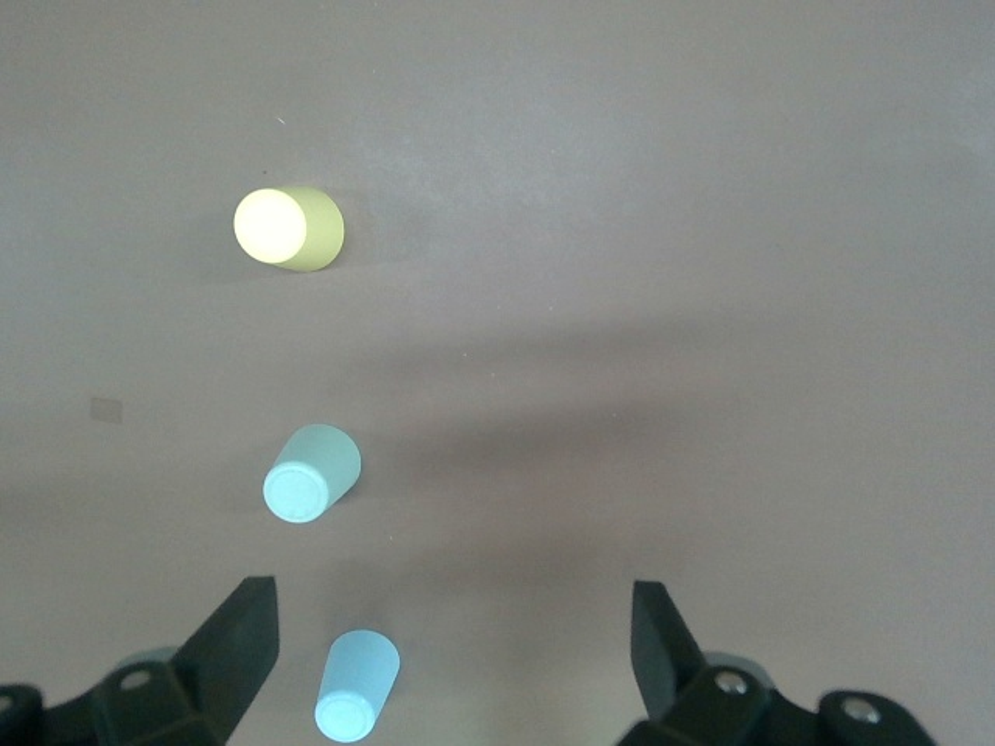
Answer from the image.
(1) if the gripper stays where it is, does the mint cup near x=311, y=474 have to go left to line up with it?
(A) No
(B) Yes
Solution: (A) No
(2) Is the claw hovering to the right of the yellow cup near x=288, y=229?
(A) No
(B) Yes
Solution: (B) Yes
(3) can you tell me if the mint cup near x=311, y=474 is down or up from the yellow cup near x=288, y=229 in the picture?
(A) up
(B) down
Solution: (B) down
(4) Will moving the gripper forward by 500 millimeters undershoot the yellow cup near x=288, y=229 at the fingertips?
(A) Yes
(B) No
Solution: (B) No
